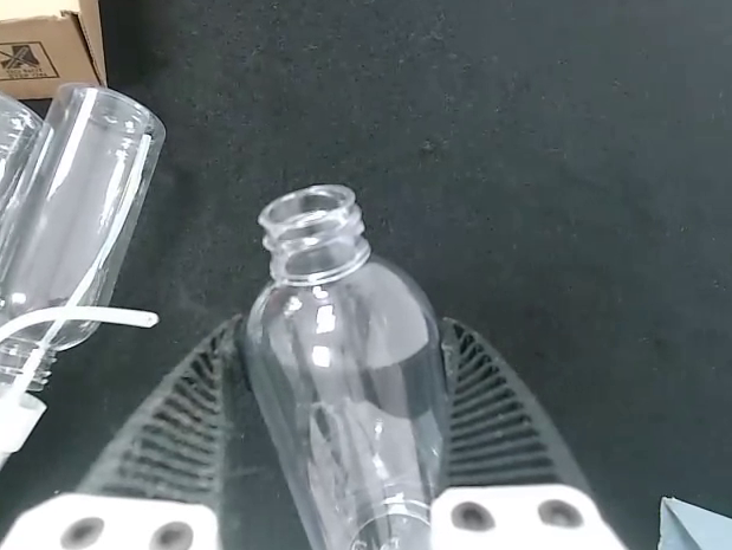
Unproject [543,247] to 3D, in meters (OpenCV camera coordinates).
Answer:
(0.086, -0.013, 0.263)

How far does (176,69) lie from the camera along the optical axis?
250mm

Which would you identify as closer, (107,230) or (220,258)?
(107,230)

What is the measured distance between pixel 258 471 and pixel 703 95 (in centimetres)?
31.0

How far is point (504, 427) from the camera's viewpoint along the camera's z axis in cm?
9.7

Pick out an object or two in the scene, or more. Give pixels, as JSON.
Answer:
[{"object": "clear uncapped bottle", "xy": [311, 243]}]

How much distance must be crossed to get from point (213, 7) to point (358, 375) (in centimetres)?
22.4

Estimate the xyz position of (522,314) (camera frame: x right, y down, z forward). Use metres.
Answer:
(0.073, 0.018, 0.252)

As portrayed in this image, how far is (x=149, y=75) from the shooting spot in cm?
24.7

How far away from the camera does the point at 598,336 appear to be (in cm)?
25.7

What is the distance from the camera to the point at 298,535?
0.194 meters

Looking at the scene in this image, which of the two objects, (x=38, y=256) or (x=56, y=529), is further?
(x=38, y=256)

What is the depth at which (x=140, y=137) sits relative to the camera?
7.93 inches

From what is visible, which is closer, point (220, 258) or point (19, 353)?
point (19, 353)

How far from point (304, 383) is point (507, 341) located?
0.492 feet

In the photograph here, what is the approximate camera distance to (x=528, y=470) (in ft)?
0.289

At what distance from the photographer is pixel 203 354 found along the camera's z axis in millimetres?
122

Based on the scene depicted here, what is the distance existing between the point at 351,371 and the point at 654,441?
0.195 m
